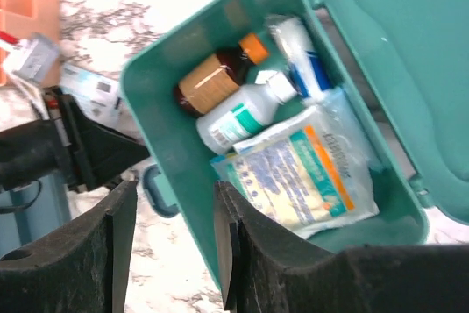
Prompt: With x increasing rightward in the image, would sorting the list [the printed packet @ column 307, row 173, the brown bottle @ column 210, row 82] by descending x leave it unchanged?
Response: yes

Prompt: Moving a pointer rightward across the image, is the brown bottle @ column 210, row 82 reached after the printed packet @ column 307, row 173?
Response: no

Prompt: Suppose the wrist-camera picture is spun 180 degrees. Of the brown bottle @ column 210, row 82 or the printed packet @ column 307, row 173, which ends up closer to the image's top?
Response: the printed packet

